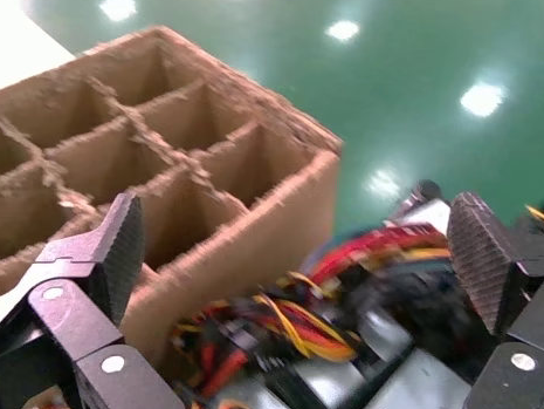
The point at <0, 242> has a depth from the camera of 452 millimeters.
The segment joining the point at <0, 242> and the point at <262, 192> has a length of 249 millimeters.
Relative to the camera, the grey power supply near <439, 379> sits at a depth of 354 millimeters.
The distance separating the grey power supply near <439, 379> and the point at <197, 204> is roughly 235 millimeters.
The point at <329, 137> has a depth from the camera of 449 millimeters.
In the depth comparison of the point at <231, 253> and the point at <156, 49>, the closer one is the point at <231, 253>.
